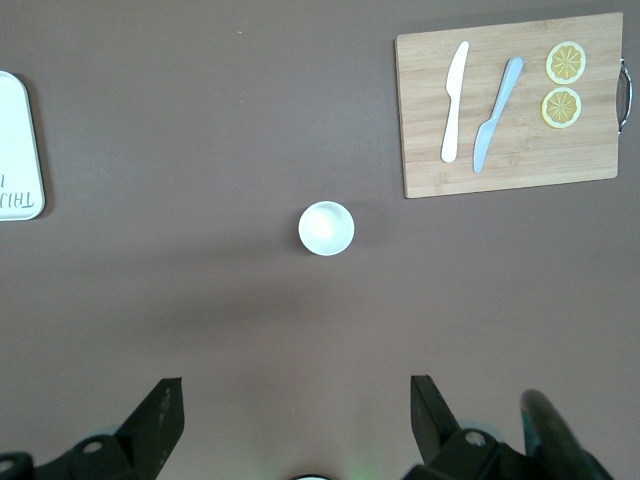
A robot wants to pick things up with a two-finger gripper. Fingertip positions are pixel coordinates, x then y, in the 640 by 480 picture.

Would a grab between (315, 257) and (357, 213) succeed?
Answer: Yes

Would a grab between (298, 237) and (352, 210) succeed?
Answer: Yes

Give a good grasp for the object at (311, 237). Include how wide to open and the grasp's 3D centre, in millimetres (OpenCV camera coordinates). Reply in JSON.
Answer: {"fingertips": [[296, 229], [355, 221]], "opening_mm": 90, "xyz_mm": [5, -24, 580]}

